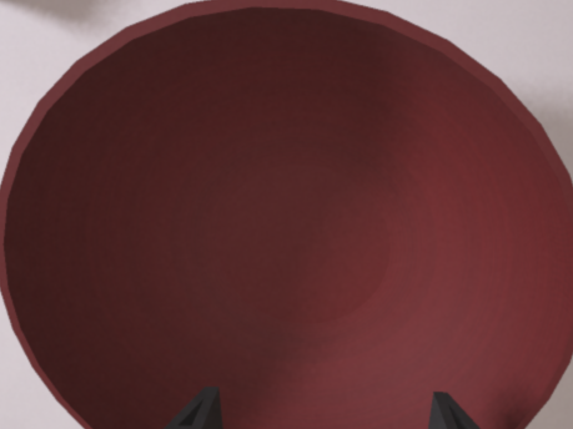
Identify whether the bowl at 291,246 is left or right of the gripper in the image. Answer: left
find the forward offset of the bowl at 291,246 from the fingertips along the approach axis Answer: about 94 mm
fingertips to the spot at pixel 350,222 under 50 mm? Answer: nope
